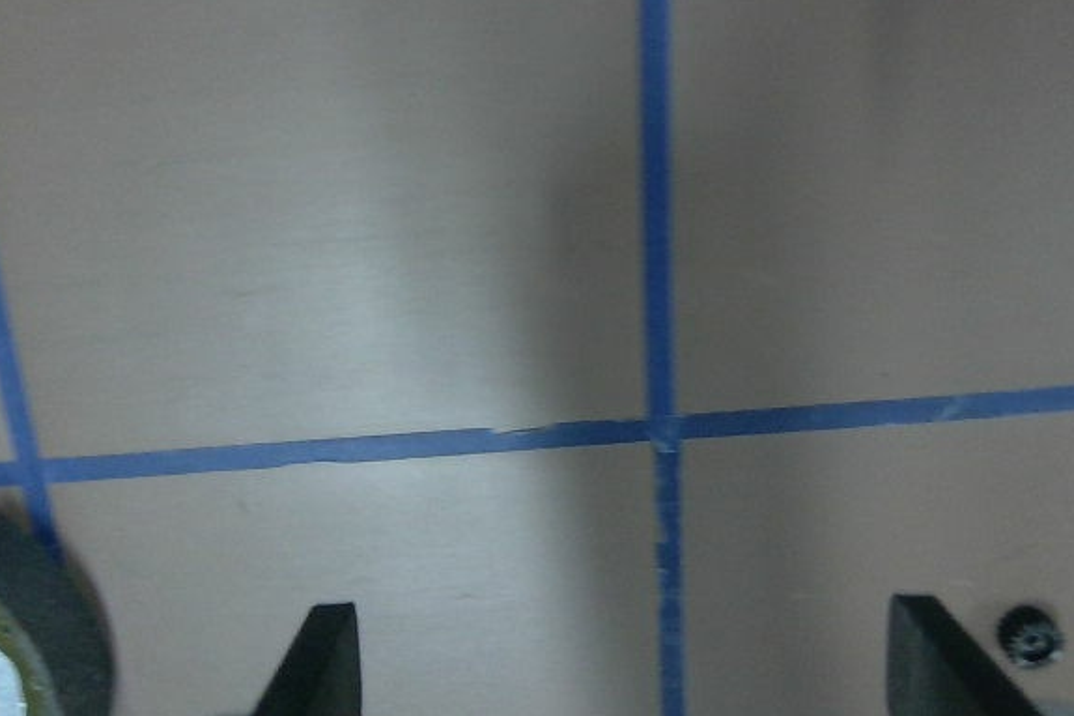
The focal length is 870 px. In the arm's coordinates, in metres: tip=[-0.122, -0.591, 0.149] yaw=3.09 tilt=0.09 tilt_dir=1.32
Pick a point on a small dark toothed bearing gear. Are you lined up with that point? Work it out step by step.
Small dark toothed bearing gear: at (1028, 634)
Going straight down, the gripper lands at: (595, 375)
Gap right in the image ≈ 0.164 m
Gap up in the image ≈ -0.106 m
Image right, in the arm's axes = (cos(yaw), sin(yaw)) = (cos(3.09), sin(3.09)) = (-0.999, 0.052)
Image up, in the arm's axes = (-sin(yaw), cos(yaw)) = (-0.052, -0.999)
Move = gap right × image right + gap up × image up = 0.164 × (-0.999, 0.052) + (-0.106) × (-0.052, -0.999) = (-0.158, 0.114) m
New position = tip + move = (-0.122, -0.591) + (-0.158, 0.114) = (-0.280, -0.477) m
Distance to move = √((-0.158)² + 0.114²) = 0.195 m
Lined up (within 0.02 m)? 0.195 ≥ 0.02, so no
